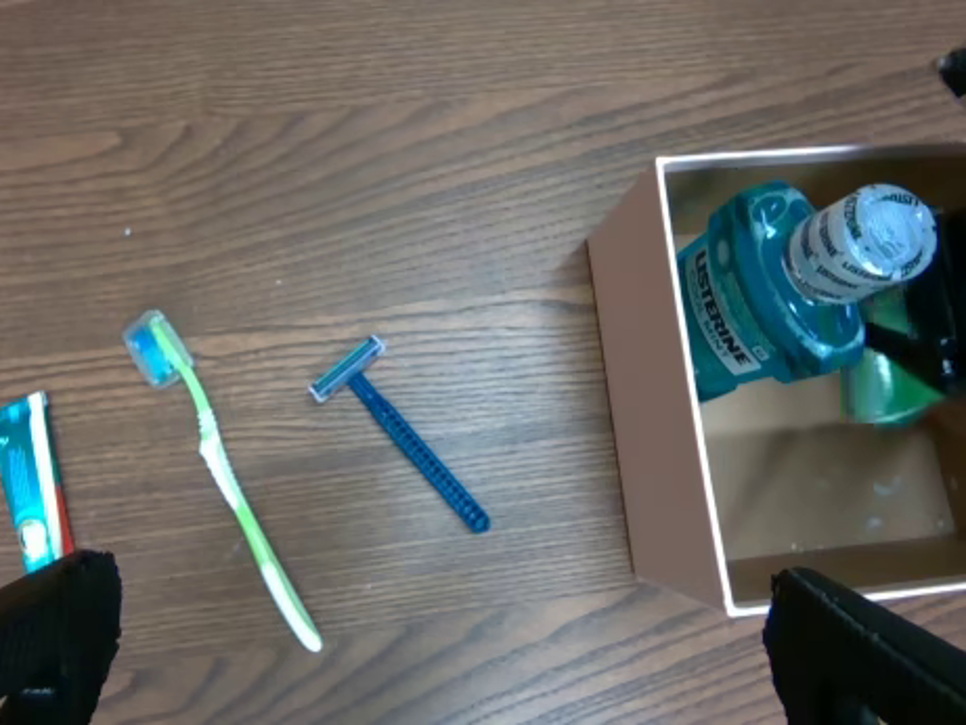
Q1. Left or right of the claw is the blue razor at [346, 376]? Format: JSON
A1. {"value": "left"}

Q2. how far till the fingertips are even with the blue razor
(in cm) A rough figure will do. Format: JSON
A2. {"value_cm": 23}

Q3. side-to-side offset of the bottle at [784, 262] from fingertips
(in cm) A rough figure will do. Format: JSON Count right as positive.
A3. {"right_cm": 12}

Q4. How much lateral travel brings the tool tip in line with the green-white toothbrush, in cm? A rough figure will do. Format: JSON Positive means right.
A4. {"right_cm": -14}

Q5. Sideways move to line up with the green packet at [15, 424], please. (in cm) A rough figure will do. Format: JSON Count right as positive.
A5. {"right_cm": -21}

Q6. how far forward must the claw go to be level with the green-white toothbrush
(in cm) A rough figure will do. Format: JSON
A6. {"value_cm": 24}

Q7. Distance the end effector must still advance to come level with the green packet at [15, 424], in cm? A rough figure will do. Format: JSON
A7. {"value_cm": 21}

